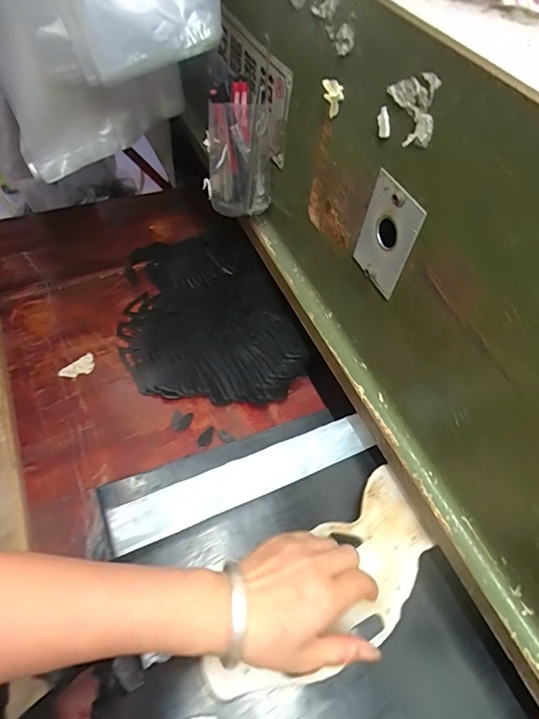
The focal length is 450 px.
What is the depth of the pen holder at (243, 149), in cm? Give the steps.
Opposite edges: (236, 81), (239, 217)
Actual span ~ 15.8 cm
Span in the image = sqrt((239 - 236)**2 + (217 - 81)**2) = 136 px
Distance = focal length * actual span / span in the image = 450 * 15.8 / 136 = 52.3 cm
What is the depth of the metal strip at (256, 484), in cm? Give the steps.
Opposite edges: (109, 535), (368, 431)
Actual span ~ 28.3 cm
Span in the image = sqrt((368 - 109)**2 + (535 - 431)**2) = 279 px
Distance = focal length * actual span / span in the image = 450 * 28.3 / 279 = 45.6 cm
